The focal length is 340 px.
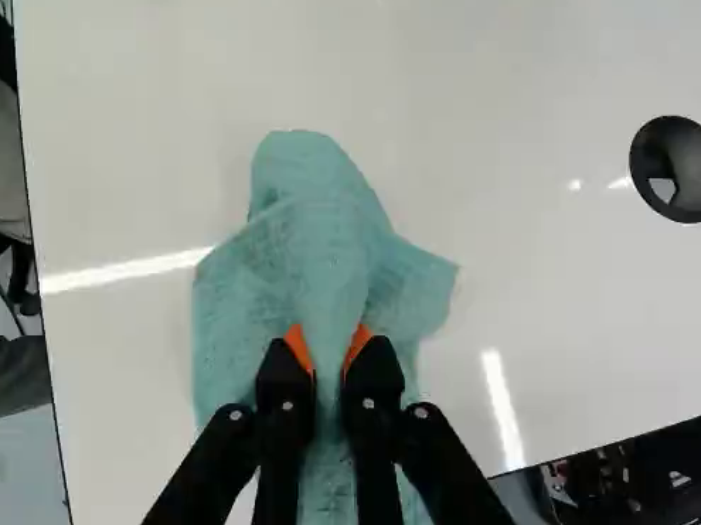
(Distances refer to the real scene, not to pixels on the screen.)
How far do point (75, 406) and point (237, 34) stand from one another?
0.295 meters

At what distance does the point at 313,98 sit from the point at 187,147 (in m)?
0.101

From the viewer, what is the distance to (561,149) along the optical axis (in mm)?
271

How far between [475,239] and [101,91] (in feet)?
0.986

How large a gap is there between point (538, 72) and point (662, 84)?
0.349 feet

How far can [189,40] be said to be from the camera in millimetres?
256

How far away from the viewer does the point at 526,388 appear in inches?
9.50

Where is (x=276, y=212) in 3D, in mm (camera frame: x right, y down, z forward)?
(-35, -23, 159)

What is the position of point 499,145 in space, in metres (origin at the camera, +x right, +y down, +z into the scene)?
(0.113, -0.090, 0.267)

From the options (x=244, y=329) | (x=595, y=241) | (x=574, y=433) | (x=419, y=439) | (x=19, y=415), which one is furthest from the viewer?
(x=19, y=415)

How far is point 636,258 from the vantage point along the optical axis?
0.264m

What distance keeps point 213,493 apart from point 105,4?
0.349m

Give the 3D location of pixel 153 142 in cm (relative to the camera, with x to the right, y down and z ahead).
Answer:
(-14.6, -8.9, 24.2)

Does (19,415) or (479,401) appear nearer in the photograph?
(479,401)

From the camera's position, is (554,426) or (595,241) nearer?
(554,426)

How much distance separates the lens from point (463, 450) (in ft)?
0.364

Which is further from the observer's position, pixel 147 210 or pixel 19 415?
pixel 19 415

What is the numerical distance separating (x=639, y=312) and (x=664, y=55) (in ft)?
0.715

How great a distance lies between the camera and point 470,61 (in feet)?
0.902

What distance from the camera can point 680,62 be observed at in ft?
0.962

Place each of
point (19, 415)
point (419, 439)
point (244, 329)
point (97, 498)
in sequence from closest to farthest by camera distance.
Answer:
point (419, 439) → point (244, 329) → point (97, 498) → point (19, 415)

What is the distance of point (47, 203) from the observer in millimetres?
229

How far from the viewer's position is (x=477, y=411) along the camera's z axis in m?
0.236
